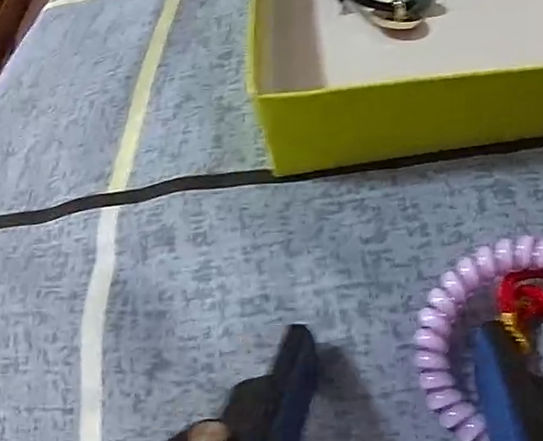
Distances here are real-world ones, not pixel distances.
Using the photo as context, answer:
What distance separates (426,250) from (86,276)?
0.344 ft

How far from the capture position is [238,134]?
0.176 m

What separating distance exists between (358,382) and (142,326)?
0.063 metres

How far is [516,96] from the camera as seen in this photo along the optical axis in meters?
0.129

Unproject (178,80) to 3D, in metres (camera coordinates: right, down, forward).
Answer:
(-0.041, -0.057, 0.203)

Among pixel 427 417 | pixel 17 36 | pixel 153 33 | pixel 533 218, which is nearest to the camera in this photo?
pixel 427 417

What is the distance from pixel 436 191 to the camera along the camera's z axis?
0.143 m

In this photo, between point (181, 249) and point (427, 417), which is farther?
point (181, 249)

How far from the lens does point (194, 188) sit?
0.165 metres

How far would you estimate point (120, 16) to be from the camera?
0.249 m

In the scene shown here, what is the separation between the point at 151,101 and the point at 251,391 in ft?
0.457

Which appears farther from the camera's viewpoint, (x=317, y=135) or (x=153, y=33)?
(x=153, y=33)

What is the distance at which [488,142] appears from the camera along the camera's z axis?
14.6 cm

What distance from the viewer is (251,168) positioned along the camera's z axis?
0.540 ft

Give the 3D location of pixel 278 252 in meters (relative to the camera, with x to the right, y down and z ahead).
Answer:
(0.002, 0.009, 0.144)

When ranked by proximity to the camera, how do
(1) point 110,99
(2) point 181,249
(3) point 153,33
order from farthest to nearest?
(3) point 153,33, (1) point 110,99, (2) point 181,249

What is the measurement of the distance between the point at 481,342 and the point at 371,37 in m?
0.136

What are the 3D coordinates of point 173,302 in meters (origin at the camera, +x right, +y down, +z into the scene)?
(-0.029, 0.023, 0.143)

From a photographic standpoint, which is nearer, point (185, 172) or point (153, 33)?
point (185, 172)

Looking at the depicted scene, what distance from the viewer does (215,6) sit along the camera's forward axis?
23.3 centimetres

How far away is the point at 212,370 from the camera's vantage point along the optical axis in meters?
0.129

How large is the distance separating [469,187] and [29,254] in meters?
0.150

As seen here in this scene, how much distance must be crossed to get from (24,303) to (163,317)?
0.176ft
